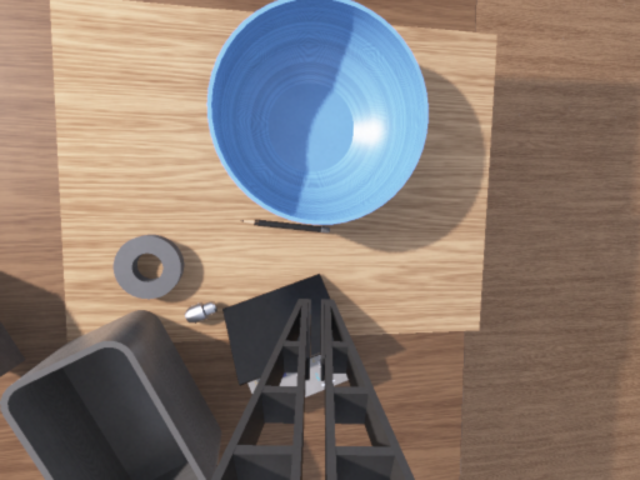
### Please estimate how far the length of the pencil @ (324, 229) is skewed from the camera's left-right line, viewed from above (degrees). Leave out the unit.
7

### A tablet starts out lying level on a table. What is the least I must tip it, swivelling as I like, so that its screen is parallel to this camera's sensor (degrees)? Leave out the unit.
11

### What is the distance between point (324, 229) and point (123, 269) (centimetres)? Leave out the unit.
22.6

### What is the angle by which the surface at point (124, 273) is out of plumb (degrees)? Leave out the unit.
90

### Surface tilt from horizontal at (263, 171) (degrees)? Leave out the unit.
39

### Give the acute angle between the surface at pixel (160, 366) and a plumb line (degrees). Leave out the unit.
0

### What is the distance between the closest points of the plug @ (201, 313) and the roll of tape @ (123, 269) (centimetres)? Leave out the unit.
2.8

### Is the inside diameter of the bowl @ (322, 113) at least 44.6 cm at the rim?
Nope

